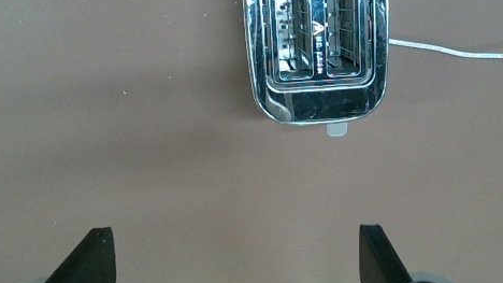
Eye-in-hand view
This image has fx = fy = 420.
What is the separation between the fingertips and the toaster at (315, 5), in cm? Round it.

Approximately 32 centimeters.

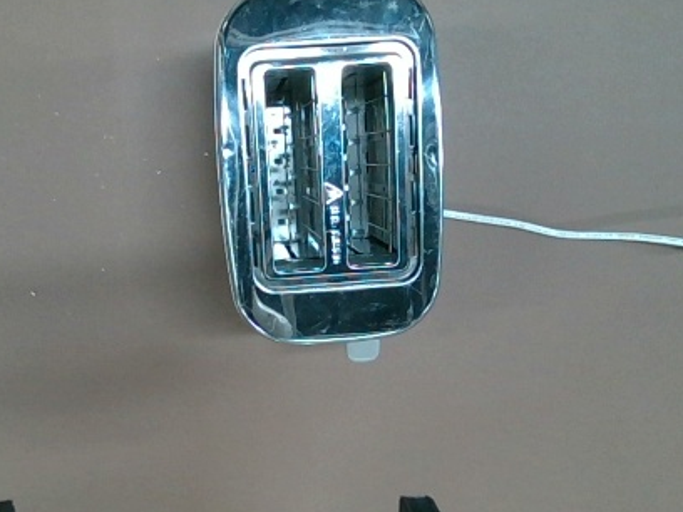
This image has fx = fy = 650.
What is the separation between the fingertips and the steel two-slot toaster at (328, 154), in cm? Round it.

Approximately 32 centimeters.

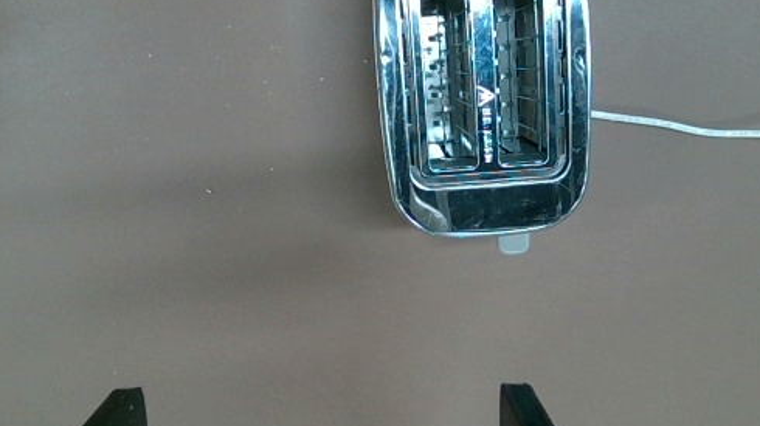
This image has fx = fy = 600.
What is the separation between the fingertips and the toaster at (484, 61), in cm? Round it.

Approximately 33 centimeters.

